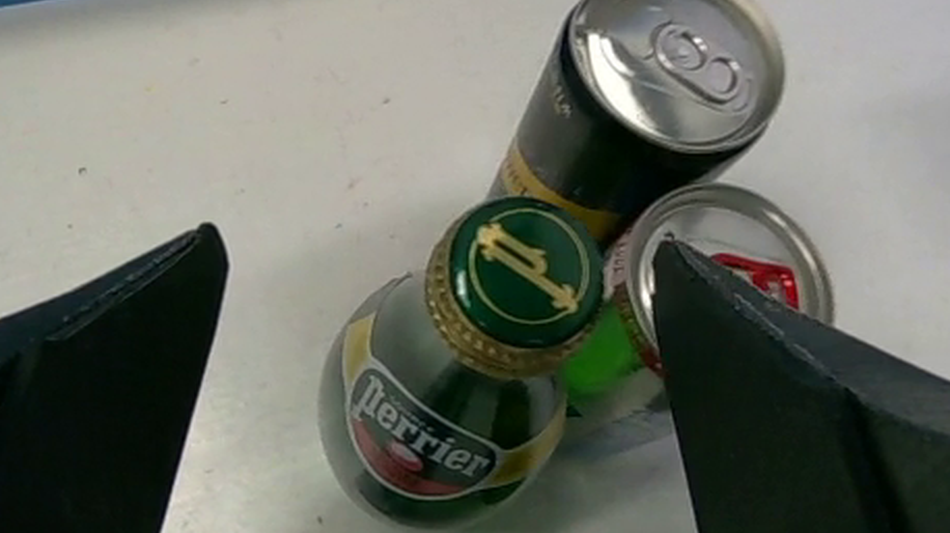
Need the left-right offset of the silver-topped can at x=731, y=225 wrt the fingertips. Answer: Right: 69 mm.
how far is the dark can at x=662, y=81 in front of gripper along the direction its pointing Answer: 57 mm.
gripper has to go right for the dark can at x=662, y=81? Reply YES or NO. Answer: YES.
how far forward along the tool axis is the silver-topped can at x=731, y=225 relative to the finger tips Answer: 31 mm.
